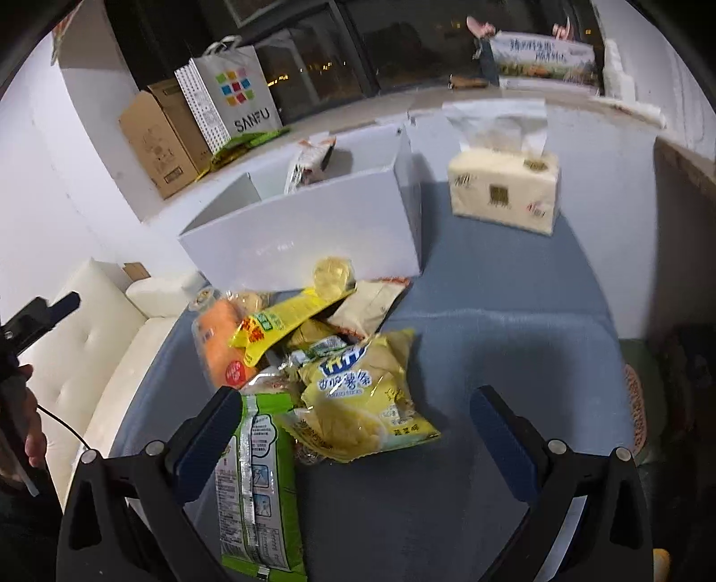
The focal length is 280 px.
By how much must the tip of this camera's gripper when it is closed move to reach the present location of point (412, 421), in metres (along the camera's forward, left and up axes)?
(0.016, -0.033, -0.027)

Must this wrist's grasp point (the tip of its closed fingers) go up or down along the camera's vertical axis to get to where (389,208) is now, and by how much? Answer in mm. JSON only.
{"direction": "up", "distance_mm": 122}

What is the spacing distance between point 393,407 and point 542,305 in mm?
163

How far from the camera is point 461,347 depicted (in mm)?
206

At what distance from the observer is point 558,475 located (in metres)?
0.047

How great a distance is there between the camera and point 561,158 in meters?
0.293

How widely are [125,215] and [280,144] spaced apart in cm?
70.9

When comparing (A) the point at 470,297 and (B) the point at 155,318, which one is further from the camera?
(B) the point at 155,318

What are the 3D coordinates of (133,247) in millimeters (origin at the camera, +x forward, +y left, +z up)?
(840, 898, 256)

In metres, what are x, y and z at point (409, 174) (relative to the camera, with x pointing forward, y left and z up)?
(0.275, -0.063, 0.150)

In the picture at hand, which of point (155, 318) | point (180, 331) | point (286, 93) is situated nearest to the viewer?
point (180, 331)

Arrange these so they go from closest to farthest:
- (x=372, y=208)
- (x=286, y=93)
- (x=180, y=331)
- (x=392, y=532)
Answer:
1. (x=392, y=532)
2. (x=372, y=208)
3. (x=180, y=331)
4. (x=286, y=93)

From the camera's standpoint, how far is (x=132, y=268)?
97.9 cm

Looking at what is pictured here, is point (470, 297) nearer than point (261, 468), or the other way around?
point (261, 468)

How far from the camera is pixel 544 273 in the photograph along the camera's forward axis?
22.0cm

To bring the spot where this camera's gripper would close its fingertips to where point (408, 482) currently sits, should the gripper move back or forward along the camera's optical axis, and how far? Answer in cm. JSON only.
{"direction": "forward", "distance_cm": 2.3}

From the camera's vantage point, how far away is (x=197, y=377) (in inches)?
11.18

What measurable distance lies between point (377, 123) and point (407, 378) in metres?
0.385

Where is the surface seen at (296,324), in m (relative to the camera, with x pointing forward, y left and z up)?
(0.231, 0.047, -0.012)

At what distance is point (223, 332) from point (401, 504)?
0.236 m

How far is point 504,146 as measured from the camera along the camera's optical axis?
0.235 m

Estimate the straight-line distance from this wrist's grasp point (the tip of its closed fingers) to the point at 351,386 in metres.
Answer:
0.035

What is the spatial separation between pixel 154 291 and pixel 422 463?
108.7 centimetres

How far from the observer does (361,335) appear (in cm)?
23.0

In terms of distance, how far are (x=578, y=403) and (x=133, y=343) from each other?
1389mm

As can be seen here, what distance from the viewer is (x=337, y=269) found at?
10.90 inches

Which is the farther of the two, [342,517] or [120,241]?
[120,241]
